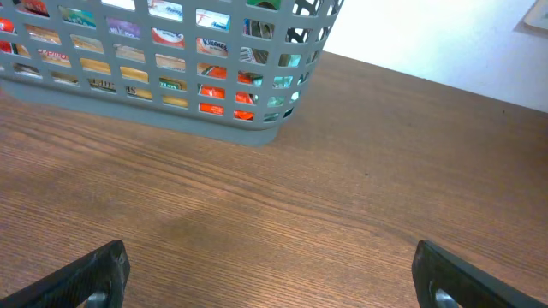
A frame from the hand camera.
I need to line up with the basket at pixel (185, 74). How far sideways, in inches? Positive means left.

3.2

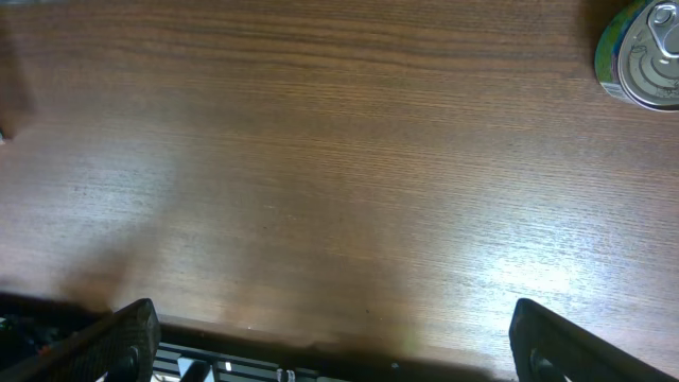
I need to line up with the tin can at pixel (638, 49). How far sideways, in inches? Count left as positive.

-7.3

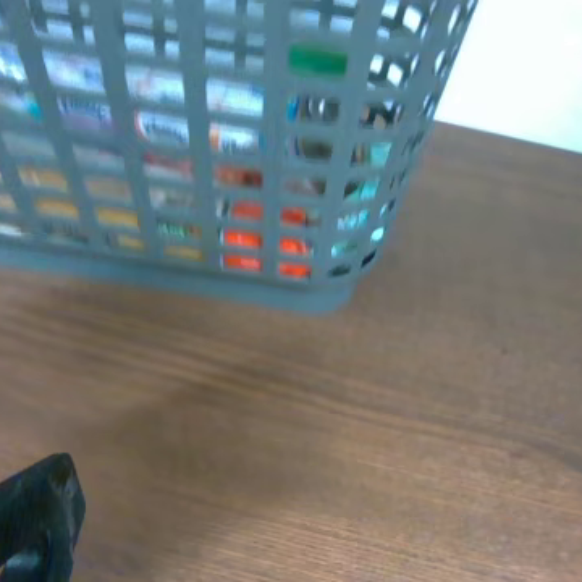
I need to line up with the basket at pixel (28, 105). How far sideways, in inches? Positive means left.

6.4

